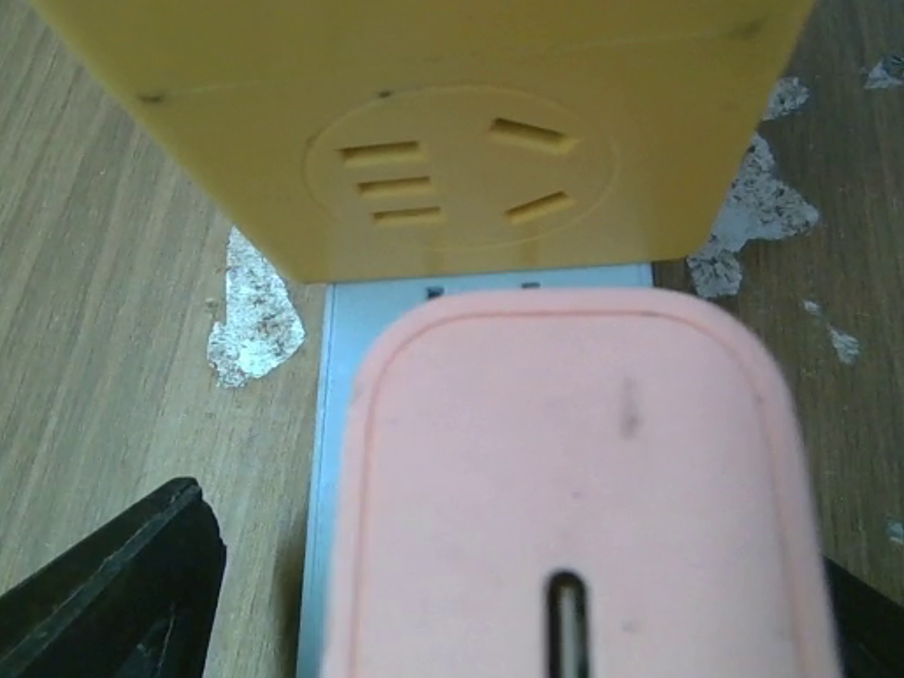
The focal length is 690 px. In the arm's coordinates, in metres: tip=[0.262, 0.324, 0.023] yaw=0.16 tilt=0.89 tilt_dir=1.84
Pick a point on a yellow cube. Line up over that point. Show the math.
Yellow cube: pixel (478, 62)
Going straight down, the gripper lands at: (436, 516)
Gap right in the image ≈ 0.013 m
Gap up in the image ≈ 0.028 m
Image right, in the arm's axes = (cos(yaw), sin(yaw)) = (cos(0.16), sin(0.16)) = (0.987, 0.159)
Image up, in the arm's axes = (-sin(yaw), cos(yaw)) = (-0.159, 0.987)
Move = gap right × image right + gap up × image up = 0.013 × (0.987, 0.159) + 0.028 × (-0.159, 0.987) = (0.008, 0.030) m
Target = tip + move = (0.262, 0.324) + (0.008, 0.030) = (0.270, 0.354) m
Distance to move = √(0.008² + 0.030²) = 0.031 m
Lined up to begin with (within 0.02 m)? 0.031 ≥ 0.02, so no
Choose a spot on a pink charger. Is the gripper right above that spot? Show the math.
Pink charger: pixel (576, 519)
Going straight down, the gripper lands at: (436, 516)
Gap right in the image ≈ 0.016 m
Gap up in the image ≈ -0.006 m
Image right, in the arm's axes = (cos(yaw), sin(yaw)) = (cos(0.16), sin(0.16)) = (0.987, 0.159)
Image up, in the arm's axes = (-sin(yaw), cos(yaw)) = (-0.159, 0.987)
Move = gap right × image right + gap up × image up = 0.016 × (0.987, 0.159) + (-0.006) × (-0.159, 0.987) = (0.017, -0.003) m
Target = tip + move = (0.262, 0.324) + (0.017, -0.003) = (0.279, 0.321) m
Distance to move = √(0.017² + (-0.003)²) = 0.017 m
Lined up (within 0.02 m)? 0.017 < 0.02, so yes
